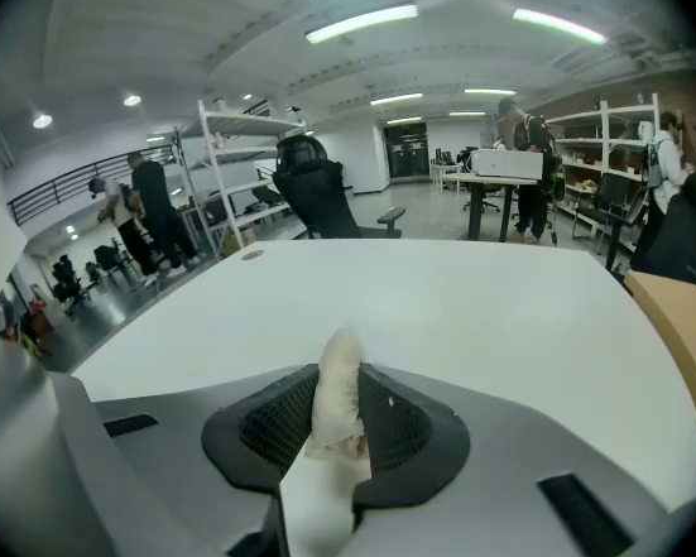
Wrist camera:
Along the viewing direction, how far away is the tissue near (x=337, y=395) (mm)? 101 millimetres.
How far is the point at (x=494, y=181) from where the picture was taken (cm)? It's about 130.6 centimetres away.
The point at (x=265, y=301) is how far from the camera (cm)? Roughly 25.6 centimetres.
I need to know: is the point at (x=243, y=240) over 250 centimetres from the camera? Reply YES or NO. NO.
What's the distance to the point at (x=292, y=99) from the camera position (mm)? Depth: 3126 millimetres.
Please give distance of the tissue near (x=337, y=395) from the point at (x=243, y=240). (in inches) Approximately 87.5 inches.
